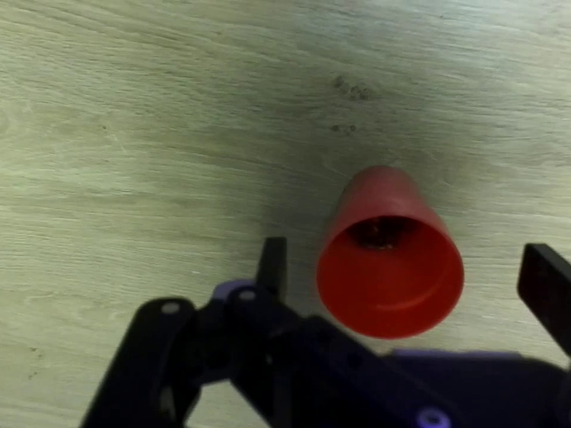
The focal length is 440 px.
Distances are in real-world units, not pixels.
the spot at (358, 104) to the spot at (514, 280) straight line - 7 in
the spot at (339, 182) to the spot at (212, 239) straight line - 4 in
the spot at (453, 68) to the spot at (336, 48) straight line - 3 in
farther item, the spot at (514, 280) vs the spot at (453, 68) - The spot at (514, 280)
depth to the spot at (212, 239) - 13 in
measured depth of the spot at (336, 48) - 11 in
